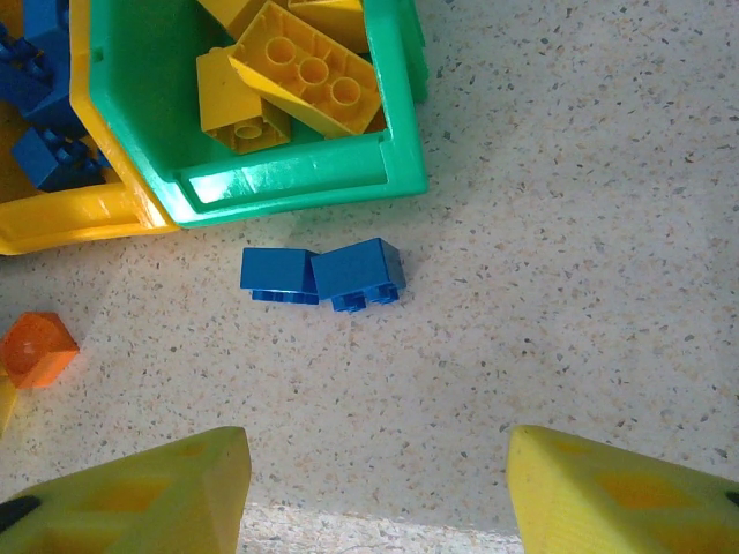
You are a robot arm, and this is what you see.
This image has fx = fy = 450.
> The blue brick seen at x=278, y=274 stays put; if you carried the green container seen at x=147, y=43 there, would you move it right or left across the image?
right
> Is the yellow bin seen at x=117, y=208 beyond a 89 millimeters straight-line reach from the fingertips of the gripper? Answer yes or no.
yes
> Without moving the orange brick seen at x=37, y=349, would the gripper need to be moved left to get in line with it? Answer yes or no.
yes
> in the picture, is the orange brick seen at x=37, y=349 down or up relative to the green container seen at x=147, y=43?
down
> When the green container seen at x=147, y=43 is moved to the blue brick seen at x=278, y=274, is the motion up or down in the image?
down
